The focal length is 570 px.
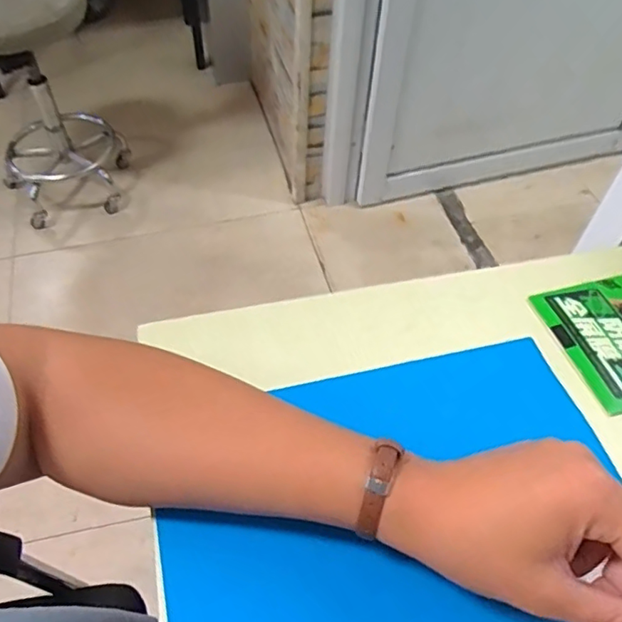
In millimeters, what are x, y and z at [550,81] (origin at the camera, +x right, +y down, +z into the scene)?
(619, -593, 1586)

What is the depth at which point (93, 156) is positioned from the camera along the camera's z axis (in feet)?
5.40

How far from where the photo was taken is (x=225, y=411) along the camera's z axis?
1.019 feet

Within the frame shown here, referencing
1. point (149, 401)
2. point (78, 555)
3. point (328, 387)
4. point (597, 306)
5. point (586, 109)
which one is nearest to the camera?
point (149, 401)

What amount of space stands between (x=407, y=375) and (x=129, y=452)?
0.662 feet

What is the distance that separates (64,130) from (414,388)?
155.1 centimetres

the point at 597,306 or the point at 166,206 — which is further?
the point at 166,206

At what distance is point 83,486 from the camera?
314 mm

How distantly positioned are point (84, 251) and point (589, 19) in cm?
138.7

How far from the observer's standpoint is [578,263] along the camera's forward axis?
474 mm

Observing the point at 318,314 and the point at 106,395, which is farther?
the point at 318,314

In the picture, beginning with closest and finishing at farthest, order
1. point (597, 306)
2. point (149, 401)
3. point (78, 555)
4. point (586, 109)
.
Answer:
point (149, 401) < point (597, 306) < point (78, 555) < point (586, 109)

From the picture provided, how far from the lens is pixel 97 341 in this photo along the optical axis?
13.25 inches

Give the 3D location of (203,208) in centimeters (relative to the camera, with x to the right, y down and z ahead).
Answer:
(-29.3, -27.5, 153.6)

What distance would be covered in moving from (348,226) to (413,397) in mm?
1279

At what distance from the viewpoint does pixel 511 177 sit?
5.672 feet

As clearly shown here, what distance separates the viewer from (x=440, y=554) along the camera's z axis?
0.27 m

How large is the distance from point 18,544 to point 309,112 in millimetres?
1233

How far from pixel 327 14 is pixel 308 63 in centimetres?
10.5

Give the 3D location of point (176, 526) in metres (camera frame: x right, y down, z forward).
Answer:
(-0.079, 0.127, 0.320)

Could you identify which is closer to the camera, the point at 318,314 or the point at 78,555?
the point at 318,314

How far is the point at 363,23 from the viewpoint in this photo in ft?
4.34

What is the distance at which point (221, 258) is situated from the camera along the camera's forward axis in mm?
1538
